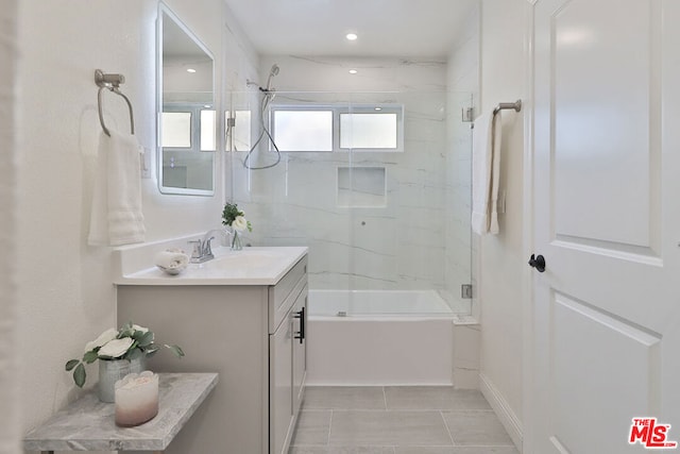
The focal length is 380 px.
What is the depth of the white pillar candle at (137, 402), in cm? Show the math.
Opposite edges: (136, 373), (136, 426)
Physical size ≈ 14.7 cm
Size in the image = 426 − 373 = 53 px
Distance from the camera = focal length × physical size / size in the image = 380 × 14.7 / 53 = 105.4 cm
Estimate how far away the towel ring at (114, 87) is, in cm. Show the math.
Opposite edges: (101, 70), (109, 136)
Physical size ≈ 23.0 cm
Size in the image = √((109 − 101)² + (136 − 70)²) = 66 px
Distance from the camera = focal length × physical size / size in the image = 380 × 23.0 / 66 = 132.4 cm
